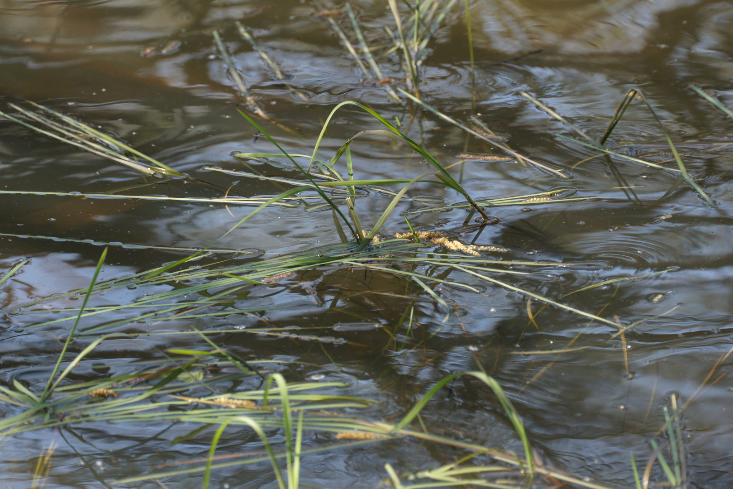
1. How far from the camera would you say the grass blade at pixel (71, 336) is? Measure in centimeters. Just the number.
55.1
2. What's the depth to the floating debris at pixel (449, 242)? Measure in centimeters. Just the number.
71.9
